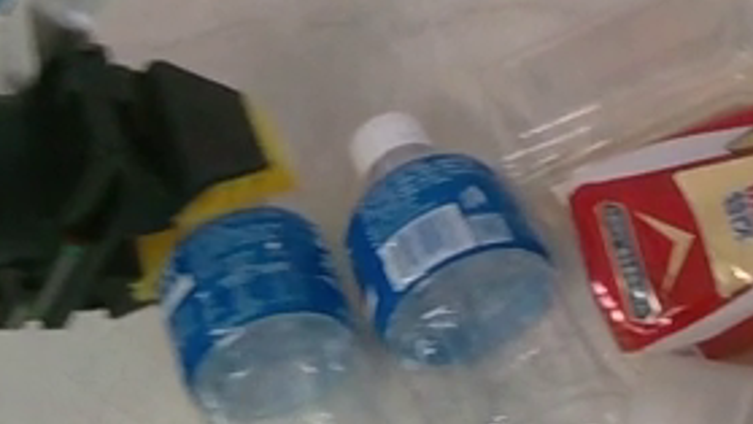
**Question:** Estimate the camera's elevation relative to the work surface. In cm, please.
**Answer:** 33.9 cm

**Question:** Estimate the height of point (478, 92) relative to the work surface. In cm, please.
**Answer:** 0.0 cm

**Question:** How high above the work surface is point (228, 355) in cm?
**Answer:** 7.5 cm

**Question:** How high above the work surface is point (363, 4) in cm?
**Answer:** 0.0 cm

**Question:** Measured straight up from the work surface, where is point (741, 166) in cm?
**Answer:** 6.3 cm

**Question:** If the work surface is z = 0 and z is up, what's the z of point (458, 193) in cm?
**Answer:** 5.3 cm

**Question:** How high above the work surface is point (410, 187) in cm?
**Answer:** 6.0 cm

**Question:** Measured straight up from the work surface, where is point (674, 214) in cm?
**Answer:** 6.3 cm

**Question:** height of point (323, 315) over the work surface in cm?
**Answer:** 6.6 cm

